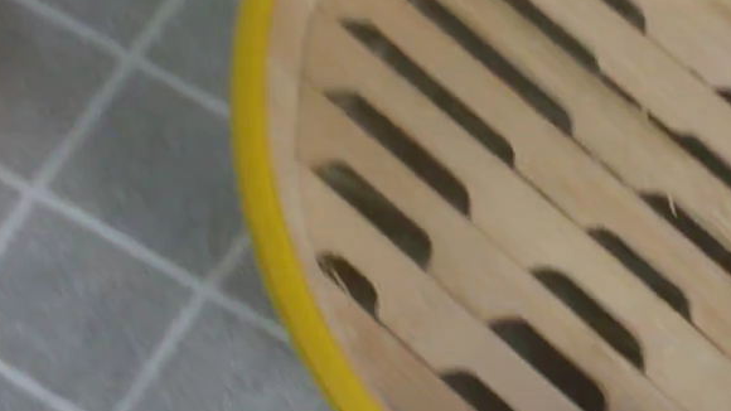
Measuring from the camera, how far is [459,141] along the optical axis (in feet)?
0.839

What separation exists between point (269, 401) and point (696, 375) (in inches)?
3.84

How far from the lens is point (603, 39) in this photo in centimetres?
25.9

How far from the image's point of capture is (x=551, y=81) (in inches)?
10.20

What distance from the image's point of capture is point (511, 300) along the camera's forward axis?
243 millimetres

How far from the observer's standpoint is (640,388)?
235mm

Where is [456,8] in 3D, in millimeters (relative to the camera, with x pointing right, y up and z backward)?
(21, 46, -267)

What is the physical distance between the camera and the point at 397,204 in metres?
0.251

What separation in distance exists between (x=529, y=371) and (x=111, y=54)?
0.441 feet

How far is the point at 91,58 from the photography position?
29.6 centimetres

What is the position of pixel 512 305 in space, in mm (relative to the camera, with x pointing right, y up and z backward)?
(31, -22, -243)

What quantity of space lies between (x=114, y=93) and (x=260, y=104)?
0.070m

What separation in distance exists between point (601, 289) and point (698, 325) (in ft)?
0.073

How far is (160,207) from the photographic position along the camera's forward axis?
0.283 metres

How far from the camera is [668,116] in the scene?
0.253 metres

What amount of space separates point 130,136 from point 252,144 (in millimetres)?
66

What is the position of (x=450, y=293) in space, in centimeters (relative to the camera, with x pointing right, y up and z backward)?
(1.8, -1.9, -24.4)
